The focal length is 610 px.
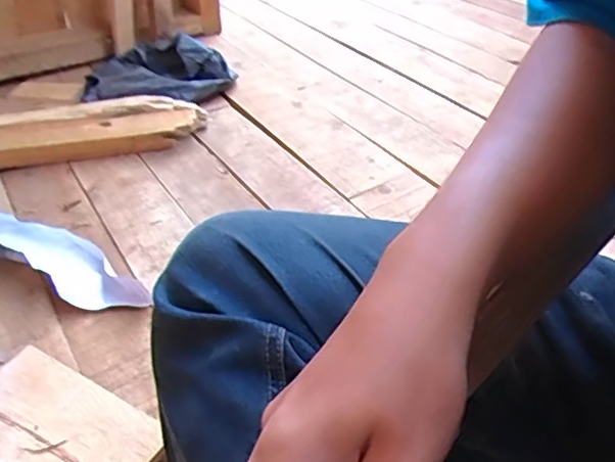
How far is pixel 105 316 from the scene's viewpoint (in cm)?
62.1

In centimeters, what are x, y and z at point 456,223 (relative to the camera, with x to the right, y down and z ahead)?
(6.0, -0.3, 24.8)

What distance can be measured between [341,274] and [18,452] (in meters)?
0.313

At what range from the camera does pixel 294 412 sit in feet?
0.736

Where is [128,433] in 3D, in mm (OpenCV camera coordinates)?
(-144, 163, 493)

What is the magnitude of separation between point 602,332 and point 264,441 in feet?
0.713

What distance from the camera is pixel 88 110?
2.967 feet

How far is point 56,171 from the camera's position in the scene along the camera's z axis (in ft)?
2.887

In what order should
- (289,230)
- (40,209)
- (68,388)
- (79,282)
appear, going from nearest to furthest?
(289,230) → (68,388) → (79,282) → (40,209)

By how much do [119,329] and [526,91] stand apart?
1.501 feet

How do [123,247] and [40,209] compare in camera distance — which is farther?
[40,209]

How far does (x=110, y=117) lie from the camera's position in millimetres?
908

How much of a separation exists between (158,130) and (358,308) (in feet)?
2.313

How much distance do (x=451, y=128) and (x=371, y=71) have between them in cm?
26.7

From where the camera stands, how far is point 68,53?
121.1 cm

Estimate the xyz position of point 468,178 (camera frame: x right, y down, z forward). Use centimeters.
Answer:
(7.0, -2.3, 26.7)

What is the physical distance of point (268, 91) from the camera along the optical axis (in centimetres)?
104.1

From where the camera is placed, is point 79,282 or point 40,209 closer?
point 79,282

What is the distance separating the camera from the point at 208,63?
105.5cm

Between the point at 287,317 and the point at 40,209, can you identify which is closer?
the point at 287,317

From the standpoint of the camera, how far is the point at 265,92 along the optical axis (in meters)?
1.027

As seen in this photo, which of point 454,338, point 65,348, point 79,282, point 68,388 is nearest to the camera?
point 454,338

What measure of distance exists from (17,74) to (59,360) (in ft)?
2.698
